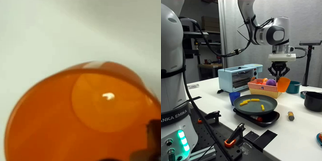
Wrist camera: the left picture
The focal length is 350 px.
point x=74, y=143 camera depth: 8.2 inches
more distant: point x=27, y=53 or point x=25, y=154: Point x=27, y=53
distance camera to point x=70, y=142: 8.1 inches
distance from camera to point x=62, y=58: 12.2 inches
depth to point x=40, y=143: 7.7 inches
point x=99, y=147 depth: 8.3 inches
